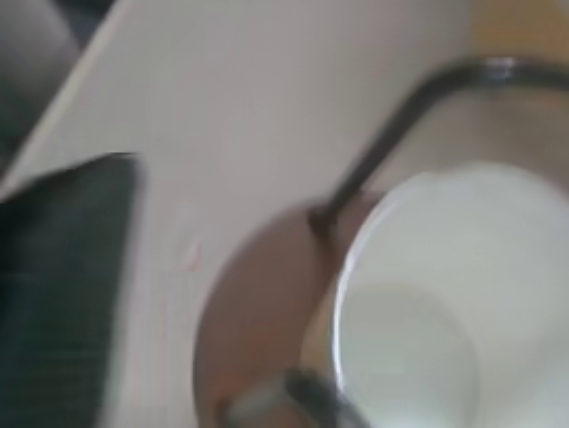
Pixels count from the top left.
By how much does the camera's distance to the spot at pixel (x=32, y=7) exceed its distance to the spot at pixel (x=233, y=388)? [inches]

7.0 inches.

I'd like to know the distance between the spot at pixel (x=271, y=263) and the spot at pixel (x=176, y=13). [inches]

3.8 inches.

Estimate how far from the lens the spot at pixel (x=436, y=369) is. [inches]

10.1 inches.

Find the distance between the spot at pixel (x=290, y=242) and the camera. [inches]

10.5 inches.

